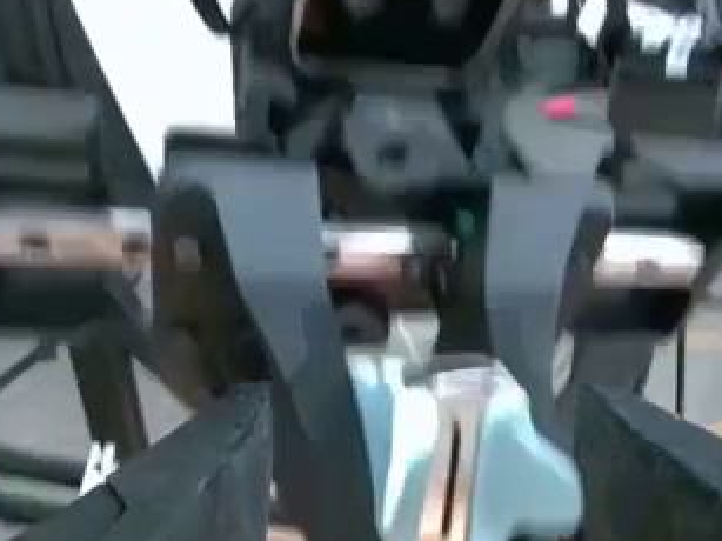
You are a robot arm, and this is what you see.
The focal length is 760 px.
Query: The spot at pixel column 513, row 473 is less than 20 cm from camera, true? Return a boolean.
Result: true
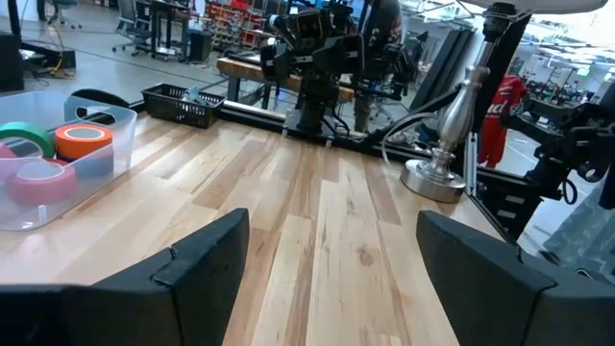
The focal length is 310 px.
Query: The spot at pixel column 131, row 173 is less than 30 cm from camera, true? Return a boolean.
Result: false
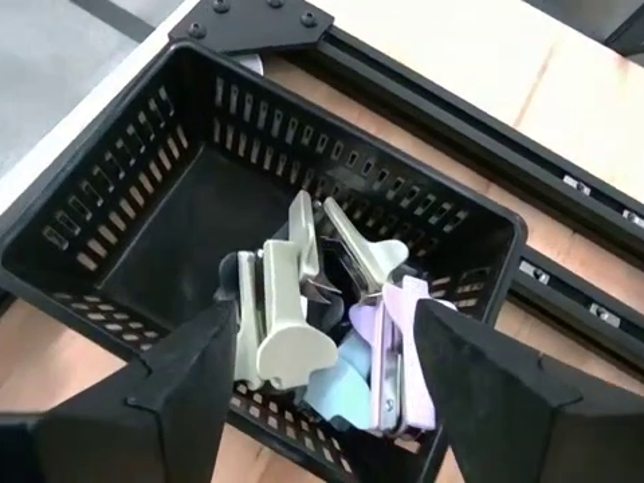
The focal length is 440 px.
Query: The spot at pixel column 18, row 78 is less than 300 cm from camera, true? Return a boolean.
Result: true
